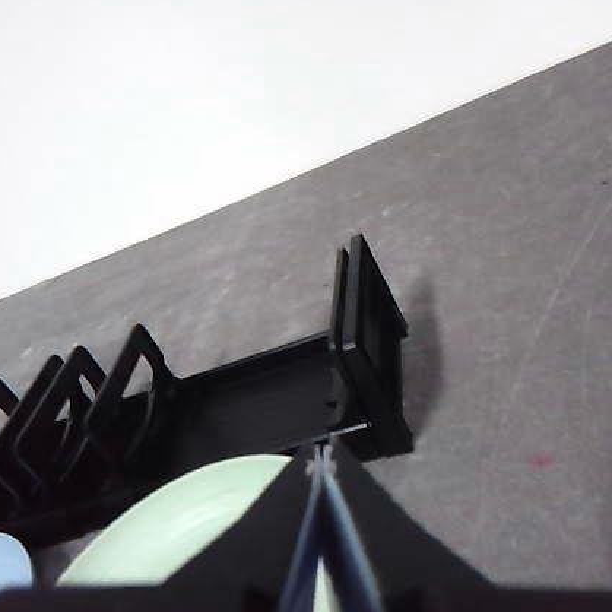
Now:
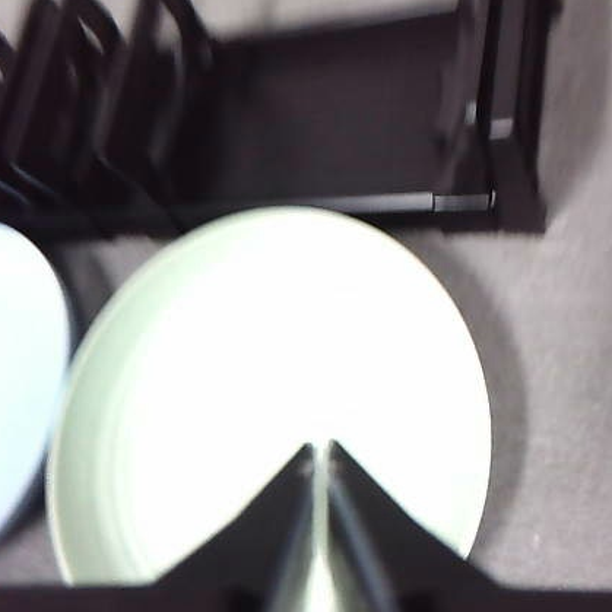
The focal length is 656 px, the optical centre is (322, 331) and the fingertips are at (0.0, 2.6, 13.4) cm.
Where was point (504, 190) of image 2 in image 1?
[376, 419]
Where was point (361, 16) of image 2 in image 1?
[277, 348]
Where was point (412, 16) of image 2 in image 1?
[309, 340]
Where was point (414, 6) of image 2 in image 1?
[310, 337]
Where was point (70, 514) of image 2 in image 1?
out of view
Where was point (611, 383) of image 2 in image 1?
[474, 531]
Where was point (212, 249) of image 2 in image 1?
[171, 492]
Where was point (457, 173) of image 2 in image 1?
[344, 412]
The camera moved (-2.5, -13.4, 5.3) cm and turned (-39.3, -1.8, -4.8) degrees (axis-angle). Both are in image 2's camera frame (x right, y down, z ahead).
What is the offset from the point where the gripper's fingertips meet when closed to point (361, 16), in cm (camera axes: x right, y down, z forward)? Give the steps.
Match in image 1: (277, 348)
Lens distortion: small
Corrected for the turn = (277, 348) rotated by (39.3, 1.8, 4.8) degrees = (311, -182)
Disparity in y = -182 − 16 = -198 px
Pixels from centre = -182 − 331 = -513 px
Depth = (focal length × move down − pixels from centre × move ahead) / disparity = (656 × (-13.4) − (-513) × 5.3) / (-198) = (-8790.4 − (-2718.9)) / (-198) = -6071.5 / (-198) = 30.7 cm
Right of the camera = (x − centre x) × depth / focal length = (361 − 322) × 30.7 / 656 = 1.8 cm
Down from the camera = (y − centre y) × depth / focal length = (16 − 331) × 30.7 / 656 = -14.7 cm
From the fingertips = (right, down, depth) − fingertips = (1.8, -14.7, 30.7) − (0.0, 2.6, 13.4) = (1.8, -17.3, 17.3) cm
Between the fingers? no
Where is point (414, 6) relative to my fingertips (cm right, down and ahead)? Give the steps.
Match in image 1: (310, 337)
Lens distortion: small
Corrected for the turn = (310, 337) rotated by (39.3, 1.8, 4.8) degrees = (354, -196)
Disparity in y = -196 − 6 = -202 px
Pixels from centre = -196 − 331 = -527 px
Depth = (focal length × move down − pixels from centre × move ahead) / disparity = (656 × (-13.4) − (-527) × 5.3) / (-202) = (-8790.4 − (-2793.1)) / (-202) = -5997.3 / (-202) = 29.7 cm
Right of the camera = (x − centre x) × depth / focal length = (414 − 322) × 29.7 / 656 = 4.2 cm
Down from the camera = (y − centre y) × depth / focal length = (6 − 331) × 29.7 / 656 = -14.7 cm
From the fingertips = (right, down, depth) − fingertips = (4.2, -14.7, 29.7) − (0.0, 2.6, 13.4) = (4.2, -17.3, 16.3) cm
Between the fingers? no
